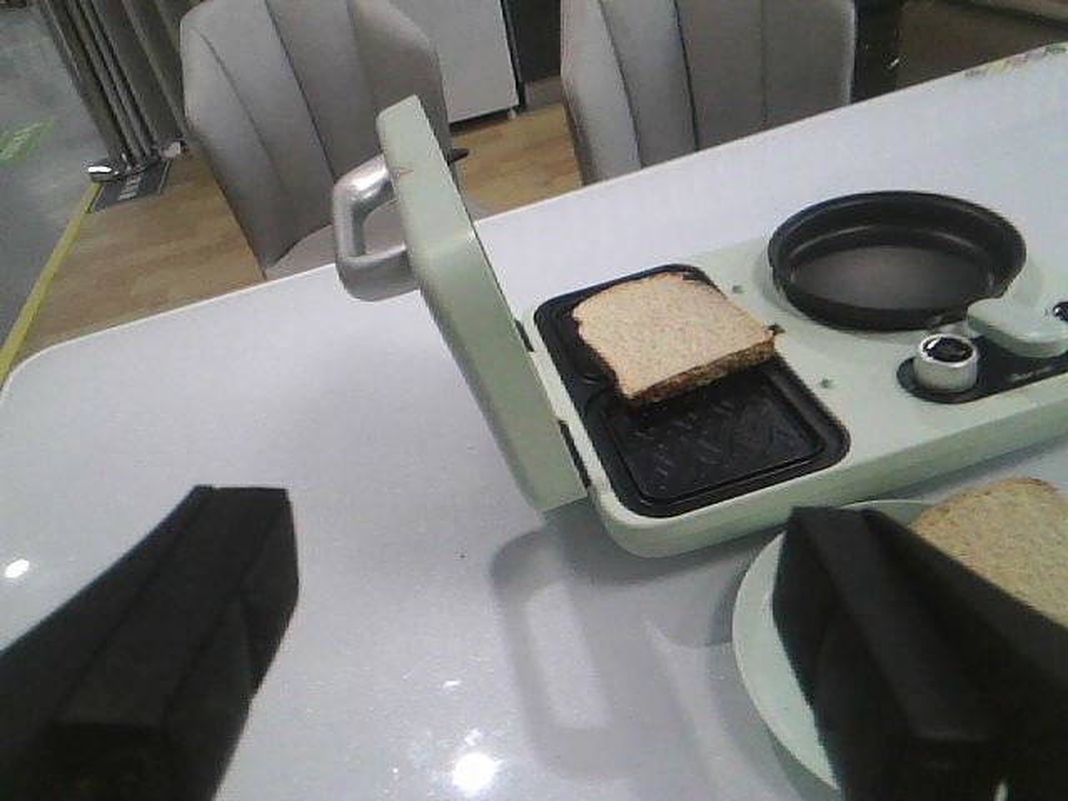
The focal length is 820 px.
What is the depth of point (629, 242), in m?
0.812
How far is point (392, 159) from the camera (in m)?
0.437
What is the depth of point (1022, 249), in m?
0.551
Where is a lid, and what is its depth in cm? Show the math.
Pixel: (446, 257)
Edge pixels: (437, 323), (503, 294)
Size in pixels = sqrt((503 - 437)^2 + (323 - 294)^2) = 72 px
Actual size ≈ 3.1 cm
Distance from the camera = focal length * actual size / size in pixels = 820 * 3.1 / 72 = 35.3 cm
